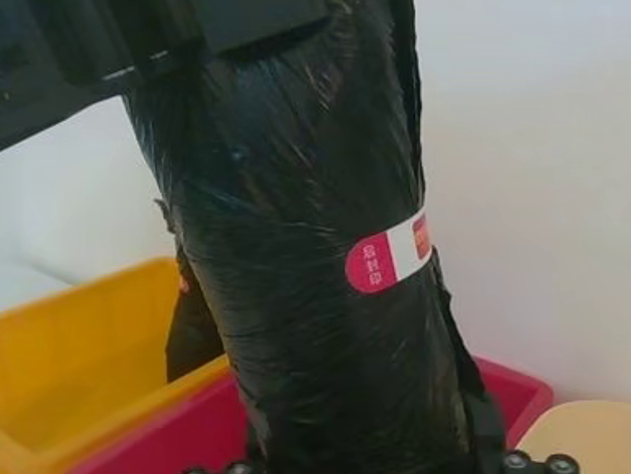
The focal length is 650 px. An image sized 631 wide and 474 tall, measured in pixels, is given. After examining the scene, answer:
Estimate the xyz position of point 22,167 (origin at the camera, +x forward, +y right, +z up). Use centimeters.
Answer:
(69.9, -30.8, 7.2)

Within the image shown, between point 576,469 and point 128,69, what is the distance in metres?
0.125

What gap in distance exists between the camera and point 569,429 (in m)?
0.360

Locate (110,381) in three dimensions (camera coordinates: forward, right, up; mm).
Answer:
(507, -162, -115)

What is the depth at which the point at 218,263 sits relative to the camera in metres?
0.115

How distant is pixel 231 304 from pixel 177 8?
51 millimetres

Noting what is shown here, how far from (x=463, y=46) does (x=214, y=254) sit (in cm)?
31.2

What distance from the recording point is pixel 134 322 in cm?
54.7

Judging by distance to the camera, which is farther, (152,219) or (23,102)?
(152,219)

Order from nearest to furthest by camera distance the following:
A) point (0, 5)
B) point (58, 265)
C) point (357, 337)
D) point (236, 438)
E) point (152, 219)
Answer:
point (0, 5) → point (357, 337) → point (236, 438) → point (152, 219) → point (58, 265)

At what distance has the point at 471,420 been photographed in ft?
0.488

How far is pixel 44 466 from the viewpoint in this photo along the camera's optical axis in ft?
1.036

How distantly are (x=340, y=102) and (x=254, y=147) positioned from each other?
15mm

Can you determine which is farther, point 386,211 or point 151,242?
point 151,242

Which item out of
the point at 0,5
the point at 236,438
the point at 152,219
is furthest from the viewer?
the point at 152,219

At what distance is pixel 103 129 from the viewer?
60.5 cm

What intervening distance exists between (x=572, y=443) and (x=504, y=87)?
21.3 centimetres

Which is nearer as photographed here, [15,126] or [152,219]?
[15,126]

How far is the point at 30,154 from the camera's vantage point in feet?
2.245

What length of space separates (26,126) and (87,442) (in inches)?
10.82

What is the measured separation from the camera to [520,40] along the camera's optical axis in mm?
364

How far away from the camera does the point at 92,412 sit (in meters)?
0.469

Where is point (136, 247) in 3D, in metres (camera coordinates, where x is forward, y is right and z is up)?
(0.622, -0.170, -0.011)
